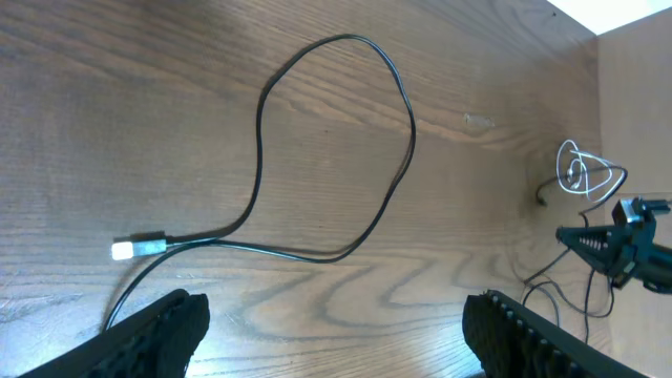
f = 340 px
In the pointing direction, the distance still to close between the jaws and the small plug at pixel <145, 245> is 6.6 in.
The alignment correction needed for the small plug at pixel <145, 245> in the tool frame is 6.5 in to the left and 3.9 in down.
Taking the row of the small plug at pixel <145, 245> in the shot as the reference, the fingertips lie below it.
